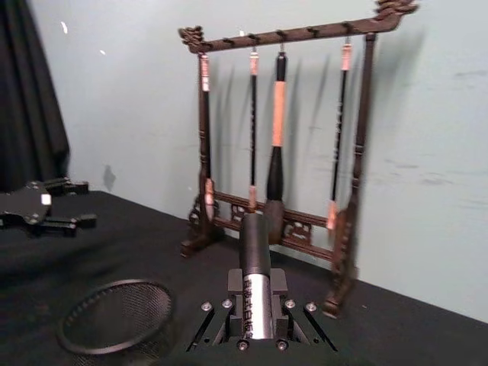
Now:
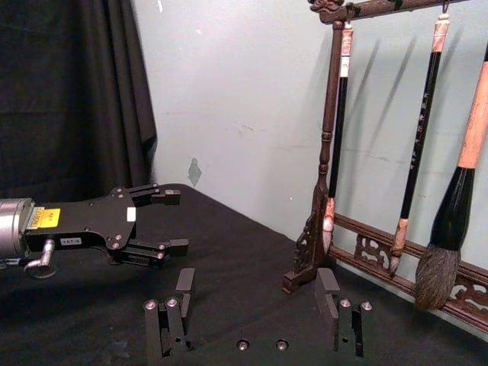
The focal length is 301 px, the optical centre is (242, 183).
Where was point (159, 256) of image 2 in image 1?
[72, 226]
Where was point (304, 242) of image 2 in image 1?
[195, 216]
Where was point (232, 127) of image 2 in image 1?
[139, 134]
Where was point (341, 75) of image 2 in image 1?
[203, 89]
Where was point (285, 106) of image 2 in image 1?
[178, 114]
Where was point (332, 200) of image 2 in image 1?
[210, 180]
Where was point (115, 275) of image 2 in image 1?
[33, 264]
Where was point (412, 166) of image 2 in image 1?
[252, 149]
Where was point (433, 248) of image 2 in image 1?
[267, 201]
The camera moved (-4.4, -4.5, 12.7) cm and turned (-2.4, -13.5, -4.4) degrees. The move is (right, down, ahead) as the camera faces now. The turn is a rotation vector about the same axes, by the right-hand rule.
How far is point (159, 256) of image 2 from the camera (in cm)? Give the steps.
In image 1: (72, 226)
Lens distortion: small
Corrected for the turn = (72, 226) rotated by (2.4, 13.5, 4.4) degrees = (154, 200)
Parallax in y = 200 - 256 = -56 px
Pixels from centre = 200 - 183 = 17 px
Depth = (focal length * move down - pixels from centre * move ahead) / parallax = (301 * (-4.5) - 17 * 12.7) / (-56) = (-1354.5 - 215.9) / (-56) = -1570.4 / (-56) = 28.0 cm
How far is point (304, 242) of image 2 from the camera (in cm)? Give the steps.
In image 1: (195, 216)
Lens distortion: small
Corrected for the turn = (195, 216) rotated by (2.4, 13.5, 4.4) degrees = (264, 202)
Parallax in x = 264 - 304 = -40 px
Pixels from centre = 264 - 242 = 22 px
Depth = (focal length * move right - pixels from centre * move ahead) / parallax = (301 * (-4.4) - 22 * 12.7) / (-40) = (-1324.4 - 279.4) / (-40) = -1603.8 / (-40) = 40.1 cm
